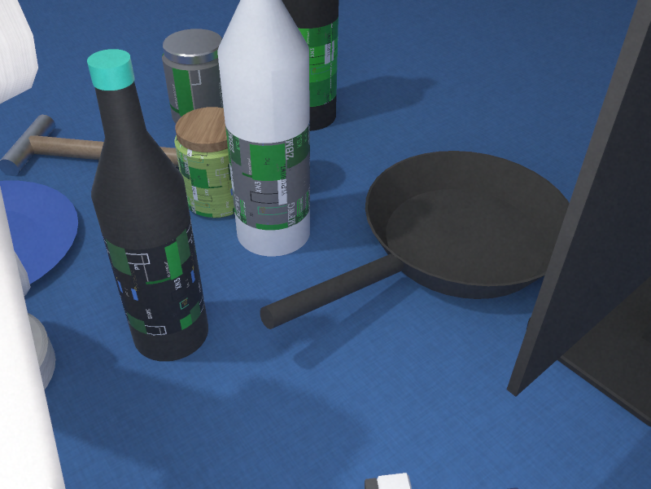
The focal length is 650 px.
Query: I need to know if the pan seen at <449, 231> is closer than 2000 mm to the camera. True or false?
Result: True
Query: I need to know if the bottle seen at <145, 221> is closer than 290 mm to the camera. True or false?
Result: False
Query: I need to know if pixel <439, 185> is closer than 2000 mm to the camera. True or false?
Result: True
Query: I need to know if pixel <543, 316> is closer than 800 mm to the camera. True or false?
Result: True
